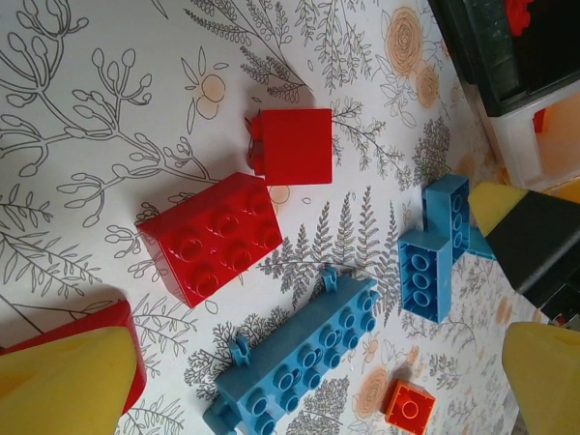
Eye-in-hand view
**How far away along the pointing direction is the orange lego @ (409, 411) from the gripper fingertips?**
13 cm

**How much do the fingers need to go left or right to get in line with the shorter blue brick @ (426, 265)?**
8 cm to the right

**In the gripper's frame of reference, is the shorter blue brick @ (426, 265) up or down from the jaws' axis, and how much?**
8 cm down

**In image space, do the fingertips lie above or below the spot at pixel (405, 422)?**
above

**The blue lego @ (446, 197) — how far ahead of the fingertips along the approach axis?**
18 cm

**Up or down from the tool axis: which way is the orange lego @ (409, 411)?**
down

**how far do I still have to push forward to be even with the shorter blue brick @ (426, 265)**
15 cm

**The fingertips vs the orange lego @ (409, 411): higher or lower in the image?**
higher

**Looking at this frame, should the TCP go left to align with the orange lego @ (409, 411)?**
no

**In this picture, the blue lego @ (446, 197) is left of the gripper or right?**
right

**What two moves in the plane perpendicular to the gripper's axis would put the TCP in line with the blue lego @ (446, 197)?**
9 cm to the right and 4 cm down

